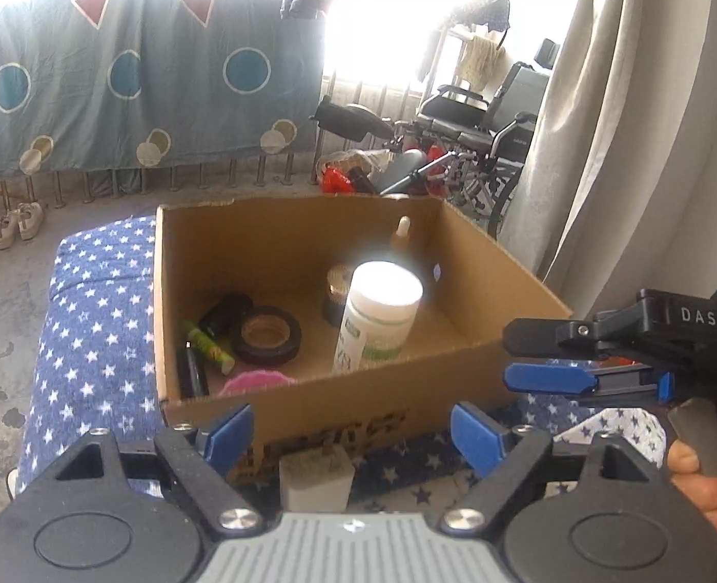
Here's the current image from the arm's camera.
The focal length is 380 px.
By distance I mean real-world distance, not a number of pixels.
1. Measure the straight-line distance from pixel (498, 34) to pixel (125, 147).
2.045 meters
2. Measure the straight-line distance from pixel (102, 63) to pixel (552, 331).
1.770 meters
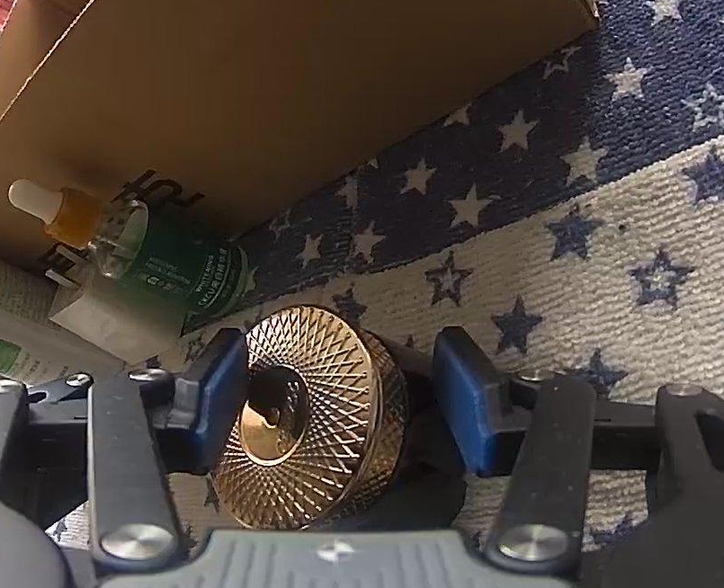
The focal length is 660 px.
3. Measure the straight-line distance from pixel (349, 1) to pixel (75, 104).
0.101 meters
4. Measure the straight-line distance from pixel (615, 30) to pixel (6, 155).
0.224 meters
